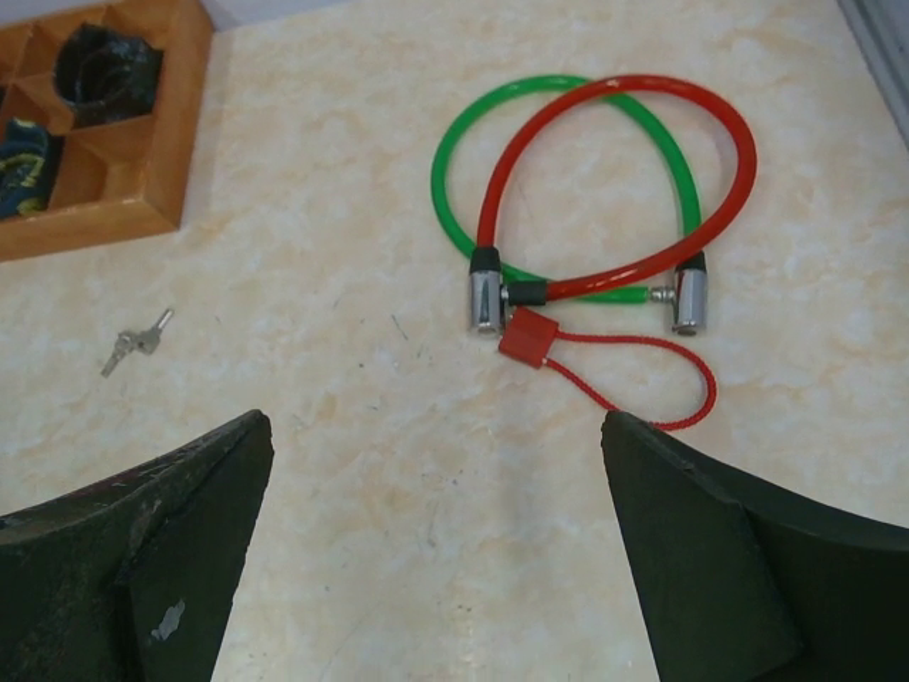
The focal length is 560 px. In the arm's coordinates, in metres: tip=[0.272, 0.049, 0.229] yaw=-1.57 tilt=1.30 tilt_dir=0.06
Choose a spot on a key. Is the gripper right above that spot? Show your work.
Key: at (147, 340)
Spot straight below the gripper: (517, 520)
Offset right in the picture ≈ -0.291 m
Offset up in the picture ≈ 0.144 m
Picture right, in the arm's axes = (cos(yaw), sin(yaw)) = (cos(-1.57), sin(-1.57)) = (0.001, -1.000)
Picture up, in the arm's axes = (-sin(yaw), cos(yaw)) = (1.000, 0.001)
Move = offset right × picture right + offset up × picture up = -0.291 × (0.001, -1.000) + 0.144 × (1.000, 0.001) = (0.144, 0.291) m
New position = tip + move = (0.272, 0.049) + (0.144, 0.291) = (0.416, 0.340) m
Length of the move = √(0.144² + 0.291²) = 0.325 m
Lined up (within 0.02 m)? 0.325 ≥ 0.02, so no
